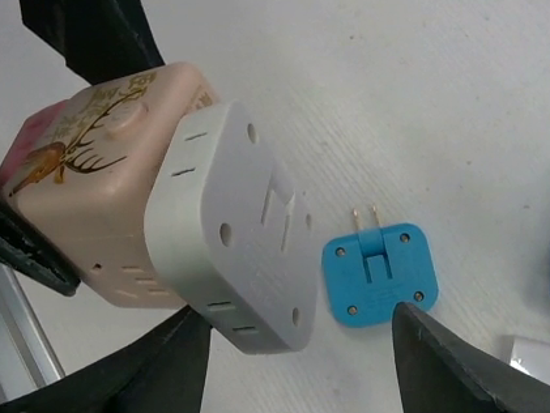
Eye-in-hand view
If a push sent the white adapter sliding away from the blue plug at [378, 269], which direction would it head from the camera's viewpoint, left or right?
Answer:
left
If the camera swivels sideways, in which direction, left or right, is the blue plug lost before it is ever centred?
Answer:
left
